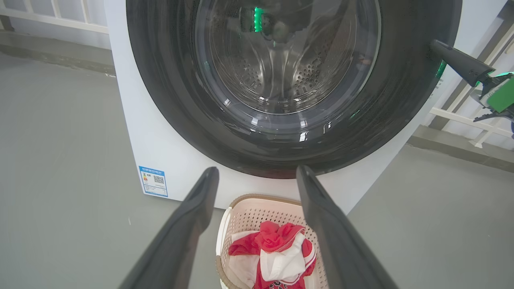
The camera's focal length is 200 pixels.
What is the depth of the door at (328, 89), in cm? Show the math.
Real size ~ 47.0 cm
Edges: (147, 89), (433, 89)
Apparent size = 433 - 147 = 286 px
Distance = focal length * real size / apparent size = 200 * 47.0 / 286 = 32.9 cm
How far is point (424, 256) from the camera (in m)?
0.598
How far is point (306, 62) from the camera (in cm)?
35.5
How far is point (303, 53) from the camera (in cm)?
34.8
